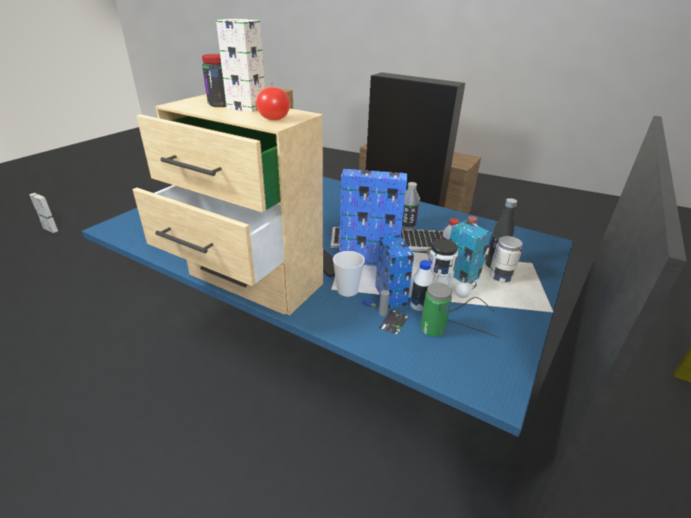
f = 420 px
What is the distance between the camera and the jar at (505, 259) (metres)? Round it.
1.2 metres.
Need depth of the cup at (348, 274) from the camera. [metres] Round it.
1.2 metres.
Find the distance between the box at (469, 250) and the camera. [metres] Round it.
1.2 metres.
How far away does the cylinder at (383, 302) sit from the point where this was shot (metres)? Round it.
1.1 metres.
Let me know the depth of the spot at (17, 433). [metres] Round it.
1.7 metres.
